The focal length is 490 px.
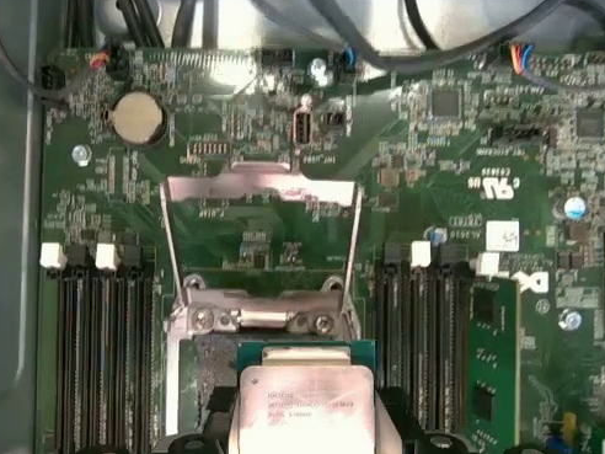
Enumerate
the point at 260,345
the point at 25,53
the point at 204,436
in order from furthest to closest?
the point at 25,53, the point at 260,345, the point at 204,436

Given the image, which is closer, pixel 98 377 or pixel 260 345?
pixel 260 345

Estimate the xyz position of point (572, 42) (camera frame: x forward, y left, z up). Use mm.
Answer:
(210, -115, 79)

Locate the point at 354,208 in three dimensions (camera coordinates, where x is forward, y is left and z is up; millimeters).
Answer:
(191, -20, 7)

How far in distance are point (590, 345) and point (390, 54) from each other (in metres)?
0.141

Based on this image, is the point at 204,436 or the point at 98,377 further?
the point at 98,377

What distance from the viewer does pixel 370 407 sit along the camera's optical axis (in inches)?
6.08

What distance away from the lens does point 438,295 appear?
0.191 meters

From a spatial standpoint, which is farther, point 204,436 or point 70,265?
point 70,265

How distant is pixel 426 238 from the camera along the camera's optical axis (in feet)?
0.637

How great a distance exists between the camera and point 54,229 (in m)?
0.190

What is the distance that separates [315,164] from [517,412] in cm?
11.2

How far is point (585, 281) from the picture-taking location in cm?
19.7

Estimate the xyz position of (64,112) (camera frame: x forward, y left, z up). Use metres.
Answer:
(0.191, 0.096, 0.046)

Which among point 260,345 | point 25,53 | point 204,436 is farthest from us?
point 25,53

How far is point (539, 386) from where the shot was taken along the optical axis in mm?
195

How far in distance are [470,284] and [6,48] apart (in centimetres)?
19.1

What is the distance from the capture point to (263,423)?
6.09 inches

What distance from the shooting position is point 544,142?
0.198 m

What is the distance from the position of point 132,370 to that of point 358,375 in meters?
0.092

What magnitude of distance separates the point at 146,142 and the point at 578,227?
171 millimetres

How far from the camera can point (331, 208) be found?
19.4 cm

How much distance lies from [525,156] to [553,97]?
0.027m
